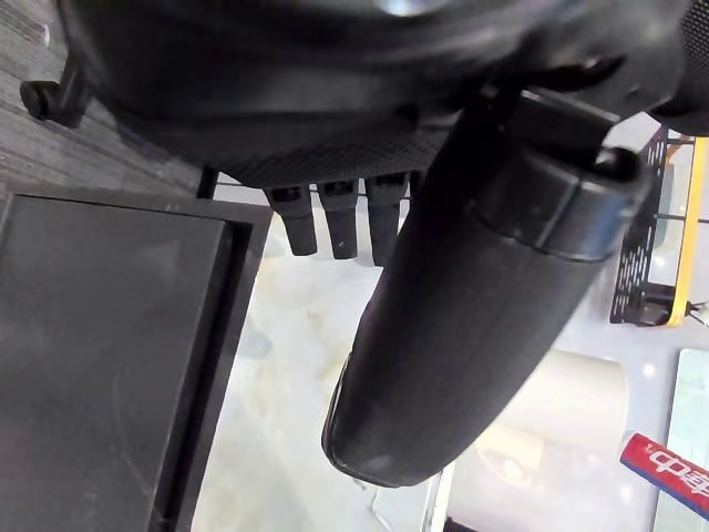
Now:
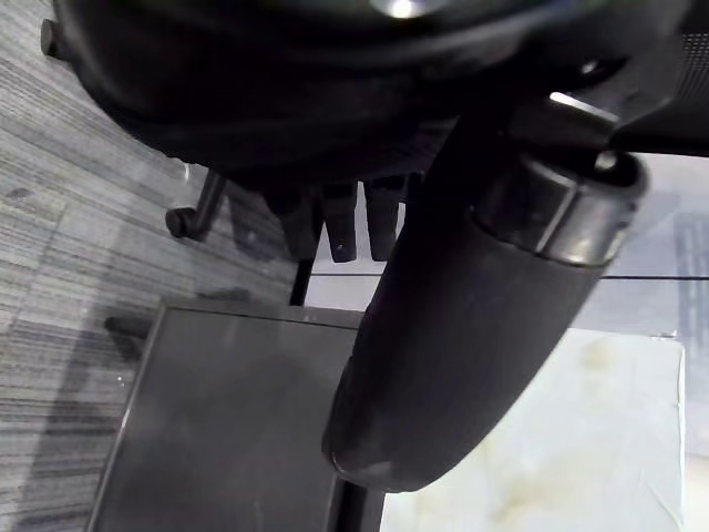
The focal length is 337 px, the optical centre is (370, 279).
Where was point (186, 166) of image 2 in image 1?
[46, 27]
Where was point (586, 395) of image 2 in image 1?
hidden
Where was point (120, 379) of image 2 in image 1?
out of view
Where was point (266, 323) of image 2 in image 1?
[123, 208]
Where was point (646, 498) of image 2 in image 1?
hidden
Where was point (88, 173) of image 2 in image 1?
out of view
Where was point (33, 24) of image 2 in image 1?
out of view
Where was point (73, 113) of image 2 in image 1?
out of view
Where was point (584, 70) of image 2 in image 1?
on the gripper
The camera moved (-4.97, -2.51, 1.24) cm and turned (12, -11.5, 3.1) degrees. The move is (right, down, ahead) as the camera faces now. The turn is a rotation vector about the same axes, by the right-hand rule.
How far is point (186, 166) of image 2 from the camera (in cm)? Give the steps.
Match in image 1: (46, 27)
Lens distortion: too large to triangulate
Estimated depth ≈ 74.9 cm
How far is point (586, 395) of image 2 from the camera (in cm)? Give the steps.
Match in image 1: hidden, so can't triangulate
Estimated depth ≈ 17.8 cm
